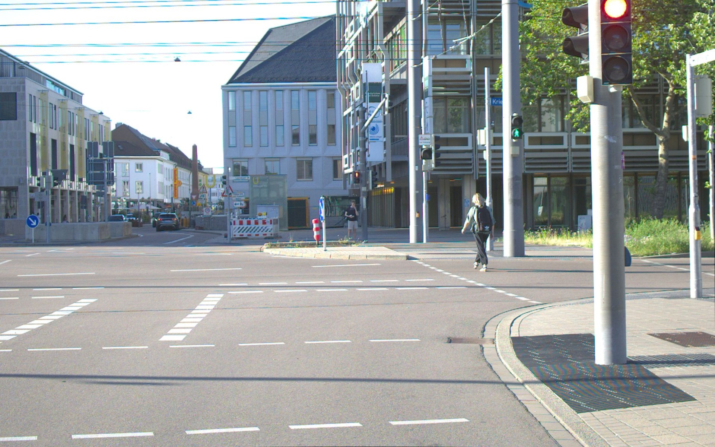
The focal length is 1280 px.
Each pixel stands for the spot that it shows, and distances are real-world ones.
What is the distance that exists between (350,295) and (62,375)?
29.6 feet

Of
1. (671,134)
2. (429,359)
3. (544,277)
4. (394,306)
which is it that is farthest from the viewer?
(671,134)

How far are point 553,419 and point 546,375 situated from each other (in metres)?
2.01

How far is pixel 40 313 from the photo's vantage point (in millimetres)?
17316

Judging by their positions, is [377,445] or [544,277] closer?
[377,445]

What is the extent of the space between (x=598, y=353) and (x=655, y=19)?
164 ft

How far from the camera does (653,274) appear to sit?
2449 cm

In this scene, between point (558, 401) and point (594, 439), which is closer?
point (594, 439)

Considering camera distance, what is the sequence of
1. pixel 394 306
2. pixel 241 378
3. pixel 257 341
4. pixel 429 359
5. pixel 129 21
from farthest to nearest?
pixel 129 21 > pixel 394 306 > pixel 257 341 > pixel 429 359 > pixel 241 378

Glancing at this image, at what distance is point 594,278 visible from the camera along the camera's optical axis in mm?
23647

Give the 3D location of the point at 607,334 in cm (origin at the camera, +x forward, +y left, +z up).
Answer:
(1402, -277, -126)

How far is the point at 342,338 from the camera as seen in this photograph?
45.5 ft

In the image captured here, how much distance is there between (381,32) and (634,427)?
212 ft

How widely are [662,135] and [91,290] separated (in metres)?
51.2

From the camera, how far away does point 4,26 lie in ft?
119

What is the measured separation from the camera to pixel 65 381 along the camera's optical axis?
10.5 metres

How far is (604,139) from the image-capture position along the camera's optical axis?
221ft

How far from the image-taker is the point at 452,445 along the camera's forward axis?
791cm

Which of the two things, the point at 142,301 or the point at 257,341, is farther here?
the point at 142,301

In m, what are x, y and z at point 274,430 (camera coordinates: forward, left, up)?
(8.43, 0.53, -1.39)

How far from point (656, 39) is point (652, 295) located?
1488 inches

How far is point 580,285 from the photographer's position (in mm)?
21890

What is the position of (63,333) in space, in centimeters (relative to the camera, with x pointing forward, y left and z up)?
(1448, 331, -129)
